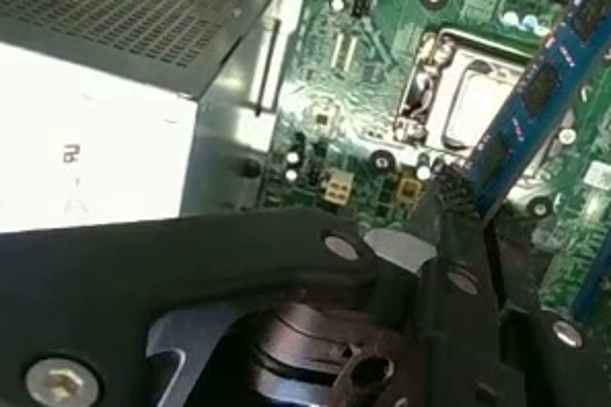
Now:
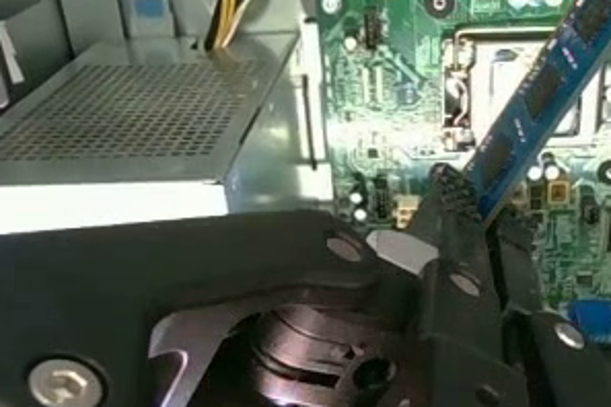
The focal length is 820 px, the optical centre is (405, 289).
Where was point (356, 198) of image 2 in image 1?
[293, 158]
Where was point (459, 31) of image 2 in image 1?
[444, 29]
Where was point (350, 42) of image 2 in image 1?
[337, 3]
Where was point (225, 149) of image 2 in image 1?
[204, 68]
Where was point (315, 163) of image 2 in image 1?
[260, 110]
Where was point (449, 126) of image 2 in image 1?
[404, 116]
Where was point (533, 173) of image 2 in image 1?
hidden
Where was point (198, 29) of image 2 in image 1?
out of view
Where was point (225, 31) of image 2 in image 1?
out of view
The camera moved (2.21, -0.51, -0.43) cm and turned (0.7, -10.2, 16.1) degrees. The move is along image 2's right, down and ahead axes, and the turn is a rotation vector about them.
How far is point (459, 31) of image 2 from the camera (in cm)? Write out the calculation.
Match in image 1: (444, 29)
Lens distortion: small
With the camera's turn undone = (444, 29) rotated by (-0.7, 10.2, -16.1) degrees = (516, 15)
Parallax in x = 516 − 459 = 57 px
Pixels from centre = 516 − 405 = 111 px
Depth = (focal length × move right − pixels from centre × move ahead) ÷ parallax = (820 × 2.21 − 111 × (-0.43)) ÷ 57 = (1812.2 − (-47.73)) ÷ 57 = 1859.93 ÷ 57 = 32.6 cm
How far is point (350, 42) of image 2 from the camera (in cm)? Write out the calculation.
Match in image 1: (337, 3)
Lens distortion: small
With the camera's turn undone = (337, 3) rotated by (-0.7, 10.2, -16.1) degrees = (407, 26)
Parallax in x = 407 − 350 = 57 px
Pixels from centre = 407 − 405 = 2 px
Depth = (focal length × move right − pixels from centre × move ahead) ÷ parallax = (820 × 2.21 − 2 × (-0.43)) ÷ 57 = (1812.2 − (-0.86)) ÷ 57 = 1813.06 ÷ 57 = 31.8 cm
